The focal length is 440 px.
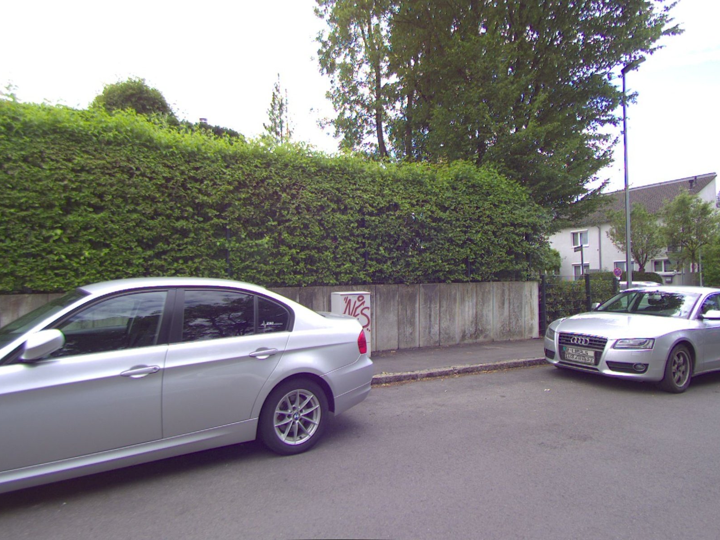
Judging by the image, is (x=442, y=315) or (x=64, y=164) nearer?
(x=64, y=164)

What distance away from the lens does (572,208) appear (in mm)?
13393

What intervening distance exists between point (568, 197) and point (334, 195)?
979cm

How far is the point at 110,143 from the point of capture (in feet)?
20.1

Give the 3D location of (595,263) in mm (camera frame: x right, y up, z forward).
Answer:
(19958, 531, 38391)

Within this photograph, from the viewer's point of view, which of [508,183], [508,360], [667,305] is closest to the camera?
[508,360]

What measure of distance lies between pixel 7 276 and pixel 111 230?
1.32 meters

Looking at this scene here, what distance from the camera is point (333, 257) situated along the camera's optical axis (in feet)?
25.3

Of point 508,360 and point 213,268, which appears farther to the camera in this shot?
point 508,360

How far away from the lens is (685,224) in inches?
789

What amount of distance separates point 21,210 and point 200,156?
96.7 inches

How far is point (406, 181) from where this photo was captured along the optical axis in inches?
354

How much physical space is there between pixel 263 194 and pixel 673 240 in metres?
20.6

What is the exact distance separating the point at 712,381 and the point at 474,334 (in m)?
3.89

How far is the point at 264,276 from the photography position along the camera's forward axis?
7080 millimetres

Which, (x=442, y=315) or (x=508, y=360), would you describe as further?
(x=442, y=315)

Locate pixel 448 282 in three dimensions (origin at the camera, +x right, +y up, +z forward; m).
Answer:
(1.78, -0.24, 9.03)

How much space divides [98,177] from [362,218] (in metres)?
4.16

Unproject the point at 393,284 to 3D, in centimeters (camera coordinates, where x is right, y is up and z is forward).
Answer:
(63, -27, 833)

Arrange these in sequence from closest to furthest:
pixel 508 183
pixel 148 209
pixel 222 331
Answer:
pixel 222 331 < pixel 148 209 < pixel 508 183

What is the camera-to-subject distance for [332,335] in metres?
3.97

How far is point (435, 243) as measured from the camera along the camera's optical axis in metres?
9.06

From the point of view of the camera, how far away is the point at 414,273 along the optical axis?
8764 mm
